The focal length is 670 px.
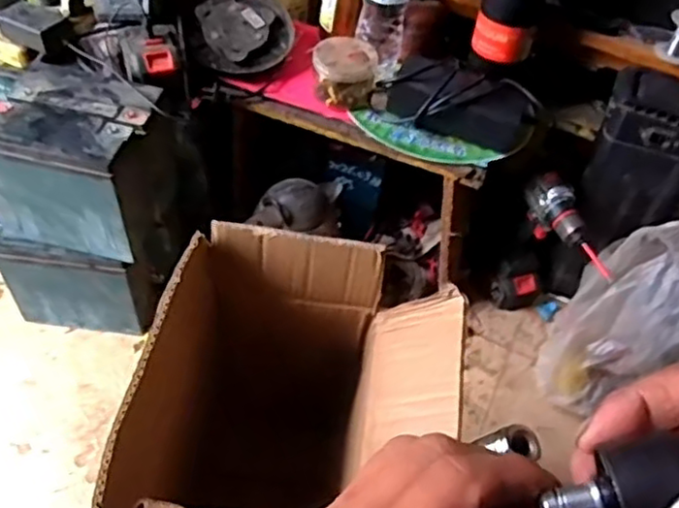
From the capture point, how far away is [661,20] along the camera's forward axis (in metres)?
0.915

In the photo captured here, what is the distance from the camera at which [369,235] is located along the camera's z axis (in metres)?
1.072

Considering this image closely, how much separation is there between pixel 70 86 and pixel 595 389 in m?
0.789

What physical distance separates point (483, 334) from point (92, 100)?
651 millimetres

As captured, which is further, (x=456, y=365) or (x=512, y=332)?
(x=512, y=332)

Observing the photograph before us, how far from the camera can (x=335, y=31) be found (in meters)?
1.002

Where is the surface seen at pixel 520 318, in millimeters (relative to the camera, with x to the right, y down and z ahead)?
(292, 105, 1086)

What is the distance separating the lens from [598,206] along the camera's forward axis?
98.7cm

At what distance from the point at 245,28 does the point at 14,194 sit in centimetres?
38.3

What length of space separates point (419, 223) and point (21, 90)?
2.002 ft

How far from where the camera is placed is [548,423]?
977 millimetres

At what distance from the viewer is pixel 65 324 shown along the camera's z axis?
0.990 meters

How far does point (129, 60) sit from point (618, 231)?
724mm

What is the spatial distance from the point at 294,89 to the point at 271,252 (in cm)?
38.3

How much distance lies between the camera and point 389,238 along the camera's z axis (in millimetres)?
1096

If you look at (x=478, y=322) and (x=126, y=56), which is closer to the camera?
(x=126, y=56)

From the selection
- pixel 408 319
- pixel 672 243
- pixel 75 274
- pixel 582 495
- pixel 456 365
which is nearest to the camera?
pixel 582 495

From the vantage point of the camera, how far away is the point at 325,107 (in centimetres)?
92.0

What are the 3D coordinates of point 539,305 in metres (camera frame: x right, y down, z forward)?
(0.328, 0.086, 1.103)

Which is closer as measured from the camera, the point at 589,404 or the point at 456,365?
the point at 456,365

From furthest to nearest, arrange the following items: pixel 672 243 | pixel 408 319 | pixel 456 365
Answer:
pixel 672 243, pixel 408 319, pixel 456 365

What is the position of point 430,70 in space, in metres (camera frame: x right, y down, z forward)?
(0.119, -0.240, 0.887)

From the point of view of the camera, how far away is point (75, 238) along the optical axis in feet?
2.821
